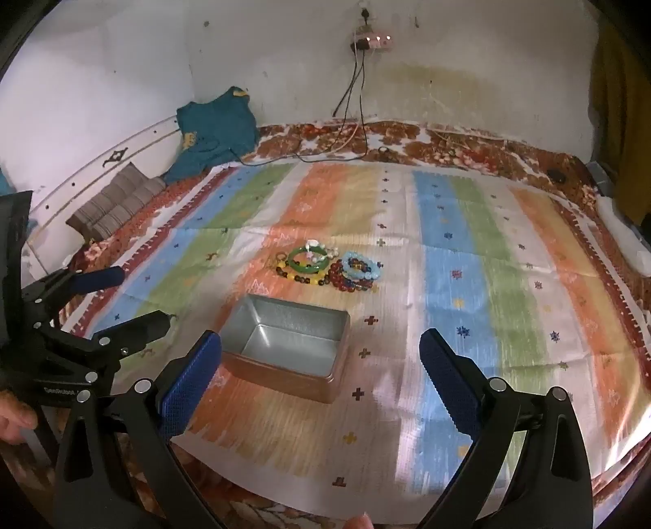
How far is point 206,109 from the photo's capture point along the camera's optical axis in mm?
979

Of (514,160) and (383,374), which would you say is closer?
(383,374)

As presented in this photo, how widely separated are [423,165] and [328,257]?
1.767ft

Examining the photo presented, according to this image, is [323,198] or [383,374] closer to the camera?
[383,374]

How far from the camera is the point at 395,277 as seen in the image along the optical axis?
0.403 meters

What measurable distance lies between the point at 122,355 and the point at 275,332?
0.816 ft

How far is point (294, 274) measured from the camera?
426 millimetres

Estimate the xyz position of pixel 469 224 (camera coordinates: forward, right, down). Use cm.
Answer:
(49.5, 32.9, -9.4)

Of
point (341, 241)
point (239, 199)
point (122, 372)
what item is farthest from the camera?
point (239, 199)

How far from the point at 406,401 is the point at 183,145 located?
1.228 m

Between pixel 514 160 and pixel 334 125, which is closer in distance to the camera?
pixel 514 160

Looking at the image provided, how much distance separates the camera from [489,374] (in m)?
0.256

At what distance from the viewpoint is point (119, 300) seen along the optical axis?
388 mm

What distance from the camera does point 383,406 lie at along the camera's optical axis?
245mm

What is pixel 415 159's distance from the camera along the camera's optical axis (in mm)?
769

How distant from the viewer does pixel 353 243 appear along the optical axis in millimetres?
471

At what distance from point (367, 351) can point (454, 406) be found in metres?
0.241

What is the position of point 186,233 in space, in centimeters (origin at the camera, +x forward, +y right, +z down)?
(55.0, -34.2, -7.9)

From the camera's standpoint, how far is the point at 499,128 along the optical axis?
77.4 centimetres

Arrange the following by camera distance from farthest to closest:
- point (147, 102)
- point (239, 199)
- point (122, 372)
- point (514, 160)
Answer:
point (147, 102), point (514, 160), point (239, 199), point (122, 372)

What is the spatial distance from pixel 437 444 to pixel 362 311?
21.7cm

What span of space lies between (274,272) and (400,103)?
3.032 feet

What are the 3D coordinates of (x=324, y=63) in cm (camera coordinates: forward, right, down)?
(82.7, 0.1, -87.7)
